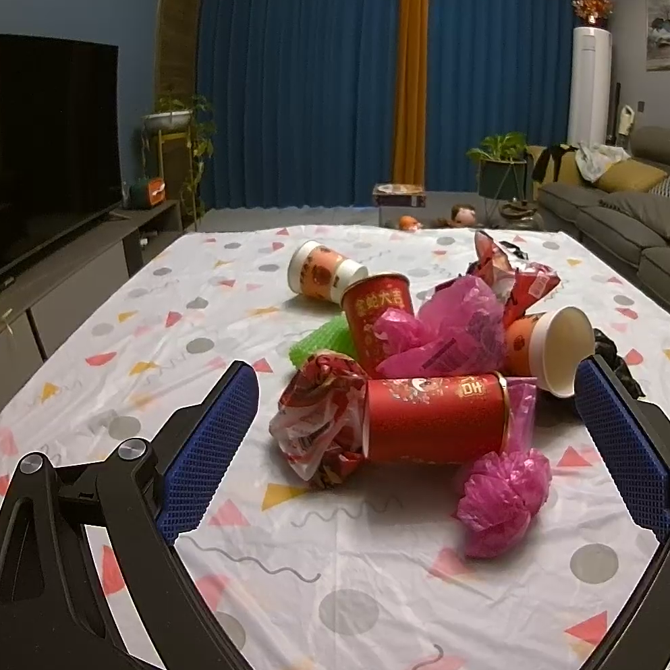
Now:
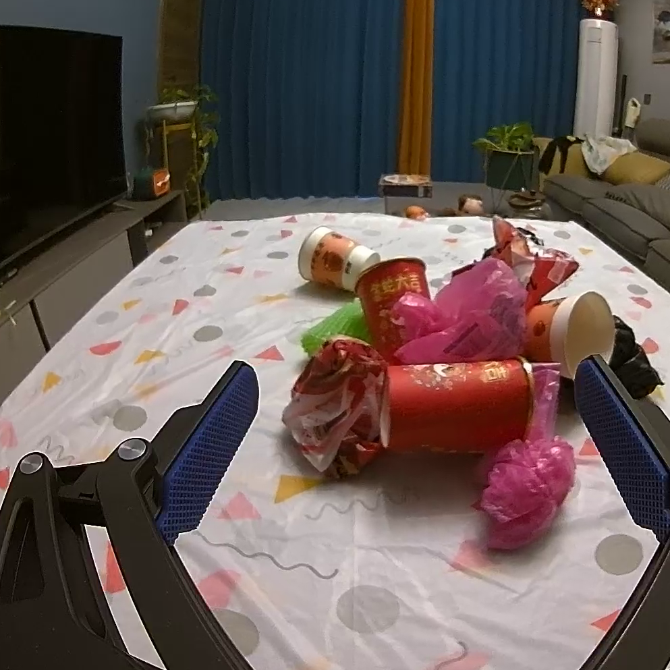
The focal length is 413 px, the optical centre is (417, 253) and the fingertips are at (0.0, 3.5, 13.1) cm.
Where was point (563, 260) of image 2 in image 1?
[545, 275]
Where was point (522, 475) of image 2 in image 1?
[496, 487]
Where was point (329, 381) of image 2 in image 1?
[313, 395]
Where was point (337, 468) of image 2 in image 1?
[321, 478]
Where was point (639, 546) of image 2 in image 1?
[615, 556]
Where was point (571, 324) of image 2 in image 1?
[549, 339]
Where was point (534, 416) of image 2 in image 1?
[510, 429]
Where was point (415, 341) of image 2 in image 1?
[396, 356]
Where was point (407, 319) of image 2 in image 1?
[390, 334]
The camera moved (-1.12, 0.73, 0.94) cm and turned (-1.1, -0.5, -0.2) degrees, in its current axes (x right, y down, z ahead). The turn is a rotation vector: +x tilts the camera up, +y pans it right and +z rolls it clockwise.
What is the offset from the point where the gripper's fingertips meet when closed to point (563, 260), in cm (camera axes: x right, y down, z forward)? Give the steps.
Same point in image 1: (545, 275)
Lens distortion: too large to triangulate
Estimated depth ≈ 35.4 cm
Right of the camera ≈ 13.1 cm
Down from the camera ≈ 0.7 cm
From the fingertips = (right, down, depth) - fingertips = (13.1, 0.7, 35.4) - (0.0, 3.5, 13.1) = (13.1, -2.8, 22.3) cm
Between the fingers? no
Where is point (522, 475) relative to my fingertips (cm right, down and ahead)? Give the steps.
Same point in image 1: (496, 487)
Lens distortion: too large to triangulate
Estimated depth ≈ 20.1 cm
Right of the camera ≈ 5.9 cm
Down from the camera ≈ 12.4 cm
From the fingertips = (right, down, depth) - fingertips = (5.9, 12.4, 20.1) - (0.0, 3.5, 13.1) = (5.9, 8.9, 7.0) cm
Between the fingers? no
